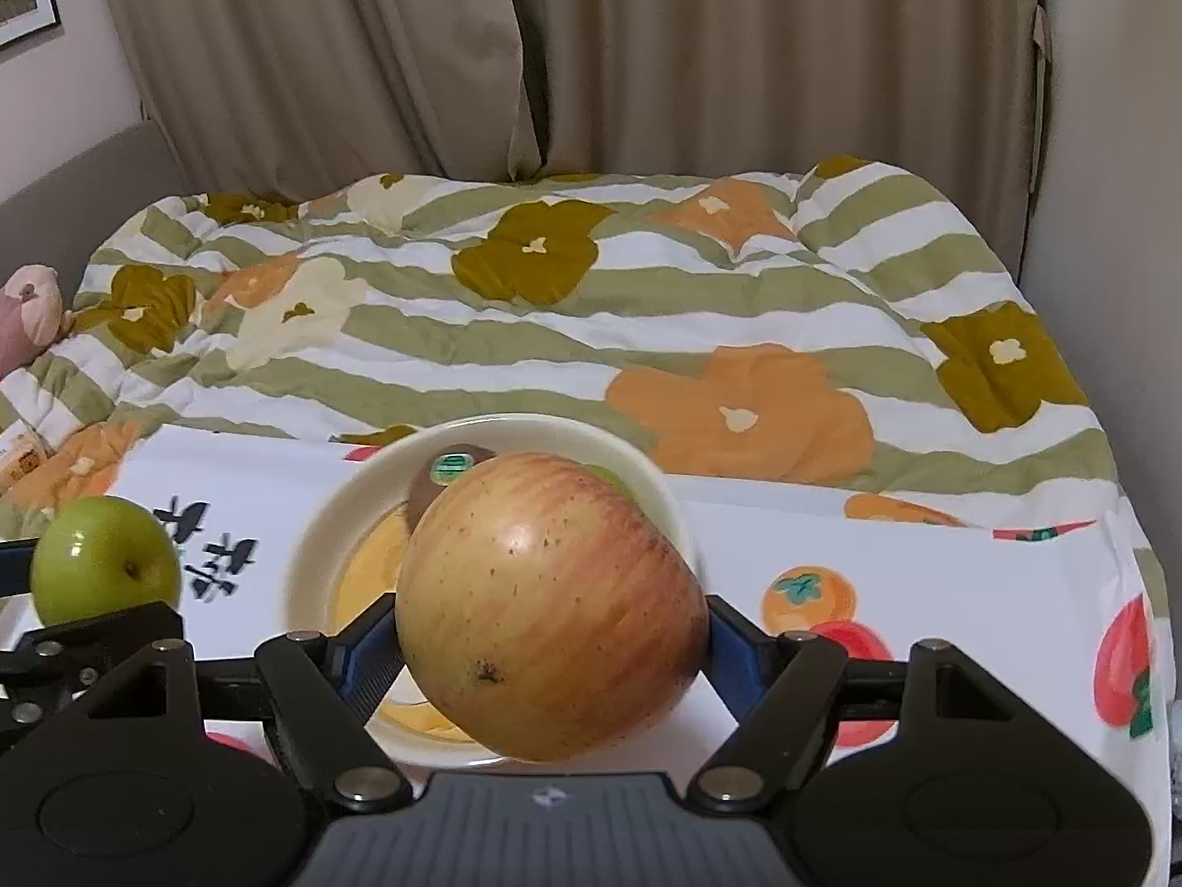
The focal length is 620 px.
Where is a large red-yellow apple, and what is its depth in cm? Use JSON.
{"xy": [548, 619], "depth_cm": 9.8}
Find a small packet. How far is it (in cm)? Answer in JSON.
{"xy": [15, 454], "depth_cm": 70.9}
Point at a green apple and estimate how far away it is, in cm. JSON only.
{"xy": [103, 555], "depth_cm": 14.1}
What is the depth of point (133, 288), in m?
1.021
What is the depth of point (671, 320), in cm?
73.1
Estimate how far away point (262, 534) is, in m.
0.355
